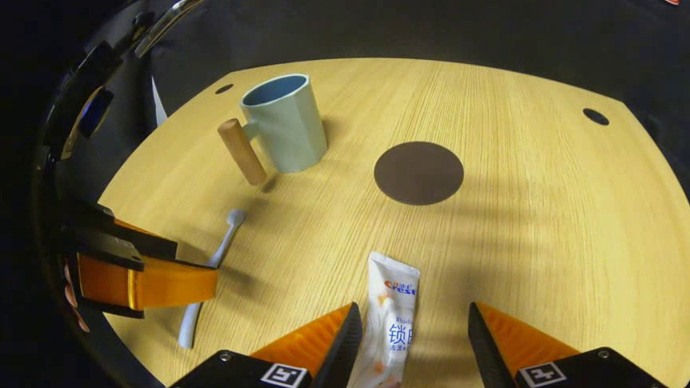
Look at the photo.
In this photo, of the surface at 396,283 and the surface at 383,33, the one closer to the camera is the surface at 396,283.
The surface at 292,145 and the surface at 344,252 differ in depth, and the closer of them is the surface at 344,252.
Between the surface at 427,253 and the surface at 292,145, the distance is 16.1 cm.
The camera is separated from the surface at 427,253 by 17.7 cm.
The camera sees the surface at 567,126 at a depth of 23.1 cm.
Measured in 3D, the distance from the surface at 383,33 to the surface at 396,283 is 46.7 cm.
